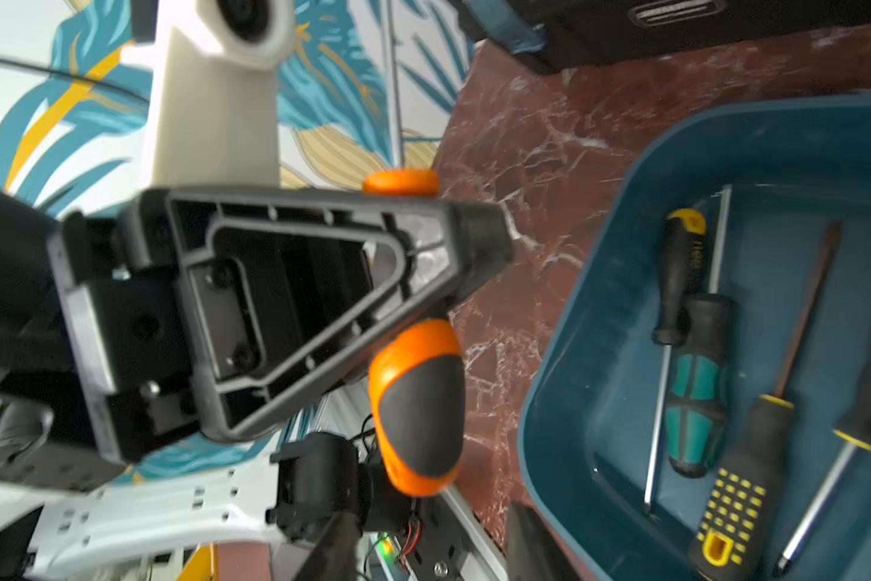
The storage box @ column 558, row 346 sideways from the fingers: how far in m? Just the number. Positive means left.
-0.087

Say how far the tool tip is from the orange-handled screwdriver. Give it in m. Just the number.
0.024

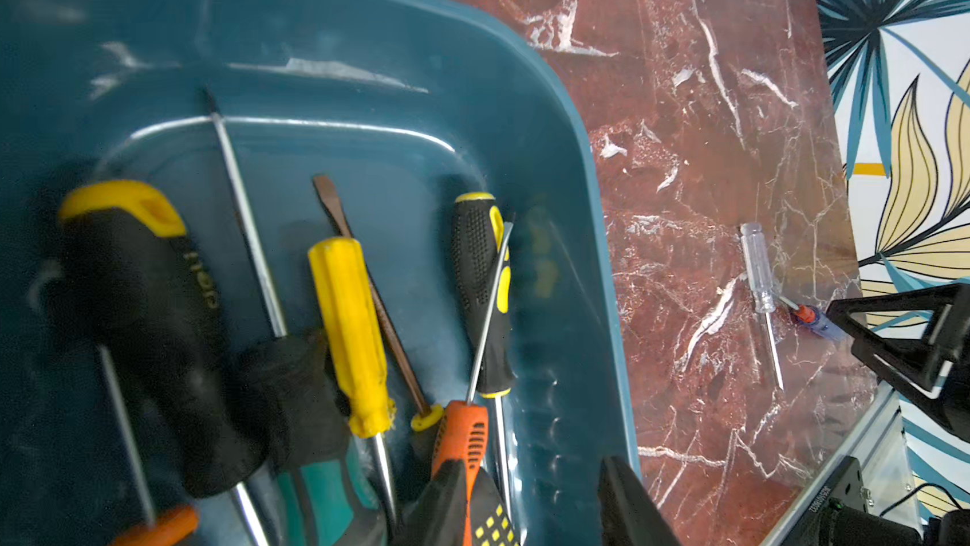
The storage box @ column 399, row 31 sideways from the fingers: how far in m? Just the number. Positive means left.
0.041

